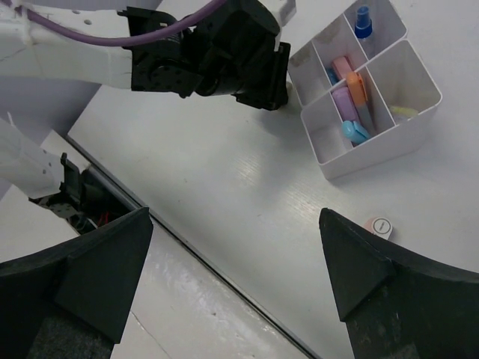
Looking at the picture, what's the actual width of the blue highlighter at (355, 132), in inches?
0.9
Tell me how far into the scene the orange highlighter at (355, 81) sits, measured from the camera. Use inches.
14.2
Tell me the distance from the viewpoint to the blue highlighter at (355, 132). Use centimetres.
34.8
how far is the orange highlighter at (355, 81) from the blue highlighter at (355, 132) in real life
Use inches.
2.6
